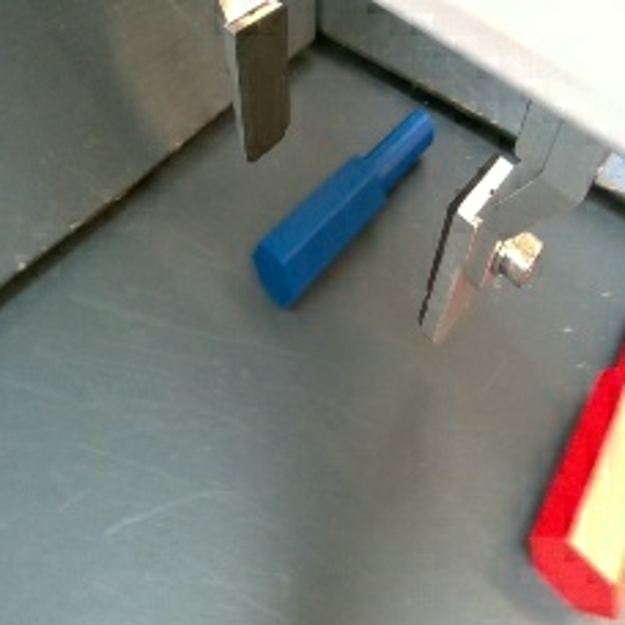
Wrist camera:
The estimated depth of the point at (341, 363) from the camera is 154 millimeters.
Relative to the camera, the point at (396, 121) sits at a depth of 224 millimeters.
The depth of the point at (500, 34) is 66 millimeters.
Measured point to point, the point at (171, 368) and the point at (341, 363) are 60 millimeters apart.
The estimated depth of the point at (171, 368) from the camera is 151 millimeters.
The picture puts the point at (9, 481) at a depth of 131 millimeters.
A string stretched from the point at (53, 382) to the point at (9, 481) would measure 26 millimeters.
